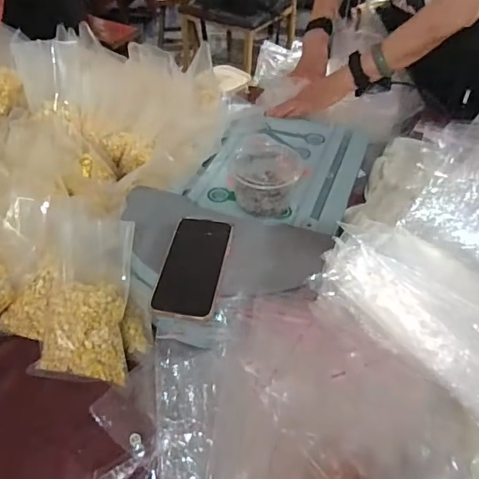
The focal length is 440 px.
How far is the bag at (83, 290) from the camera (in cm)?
62.2
